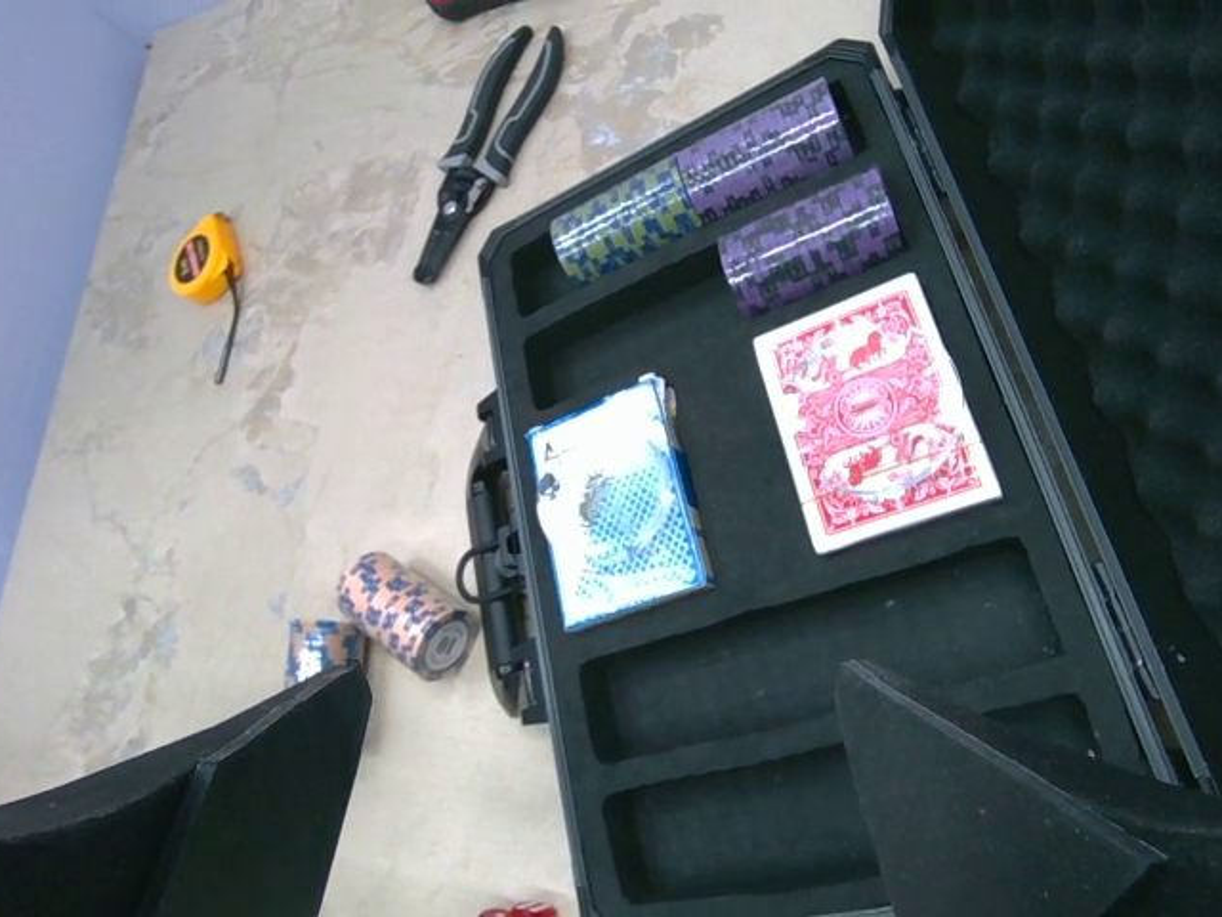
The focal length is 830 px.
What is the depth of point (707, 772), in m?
0.306
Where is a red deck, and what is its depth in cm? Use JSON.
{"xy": [871, 411], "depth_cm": 29.7}
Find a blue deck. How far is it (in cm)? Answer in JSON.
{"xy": [615, 501], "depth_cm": 33.4}
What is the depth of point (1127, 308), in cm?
26.0
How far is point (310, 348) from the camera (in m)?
0.559
